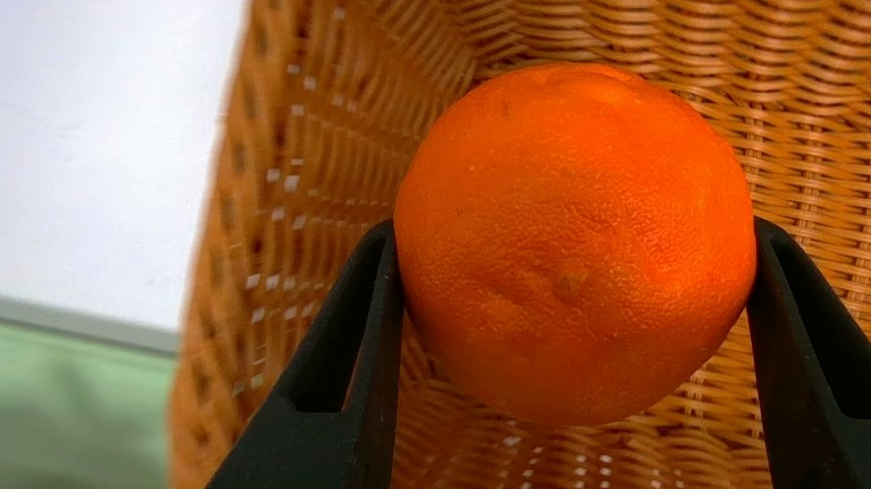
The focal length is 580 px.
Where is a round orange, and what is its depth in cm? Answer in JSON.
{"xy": [575, 236], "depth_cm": 9.1}
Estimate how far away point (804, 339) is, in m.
0.089
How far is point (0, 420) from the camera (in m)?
0.222
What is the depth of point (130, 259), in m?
0.225
